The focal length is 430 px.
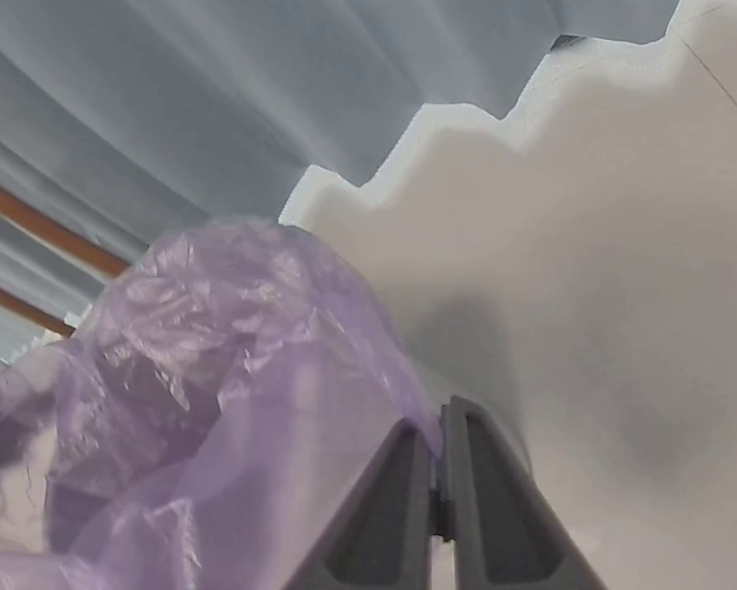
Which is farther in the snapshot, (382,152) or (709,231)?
(382,152)

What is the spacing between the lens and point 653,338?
274 millimetres

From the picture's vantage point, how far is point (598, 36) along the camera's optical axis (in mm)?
362

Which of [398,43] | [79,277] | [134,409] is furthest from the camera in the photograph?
[79,277]

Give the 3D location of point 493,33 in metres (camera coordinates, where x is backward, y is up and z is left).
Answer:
(-0.349, 0.247, -0.115)

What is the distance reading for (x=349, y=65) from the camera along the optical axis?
0.442 meters

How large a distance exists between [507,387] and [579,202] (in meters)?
0.177

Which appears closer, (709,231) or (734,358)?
(734,358)

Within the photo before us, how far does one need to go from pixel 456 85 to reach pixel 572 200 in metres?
0.178

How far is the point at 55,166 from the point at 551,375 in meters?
0.671

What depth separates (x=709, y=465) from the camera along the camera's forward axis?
22.1 centimetres

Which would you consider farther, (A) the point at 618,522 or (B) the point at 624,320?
(B) the point at 624,320

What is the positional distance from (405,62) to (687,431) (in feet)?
1.526

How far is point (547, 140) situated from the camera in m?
0.406

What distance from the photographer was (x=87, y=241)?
47.9cm

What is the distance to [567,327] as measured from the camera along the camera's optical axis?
0.323 meters

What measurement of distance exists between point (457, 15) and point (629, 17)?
17.8cm

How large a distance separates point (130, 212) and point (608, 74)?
684mm

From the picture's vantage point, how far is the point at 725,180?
0.880 ft

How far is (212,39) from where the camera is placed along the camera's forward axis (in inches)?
14.37

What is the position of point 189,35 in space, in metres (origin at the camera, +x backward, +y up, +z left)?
(-0.463, 0.305, 0.235)

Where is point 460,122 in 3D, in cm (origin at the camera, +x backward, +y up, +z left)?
(-50.2, 21.4, -11.2)

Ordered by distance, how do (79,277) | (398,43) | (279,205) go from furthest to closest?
(79,277)
(279,205)
(398,43)
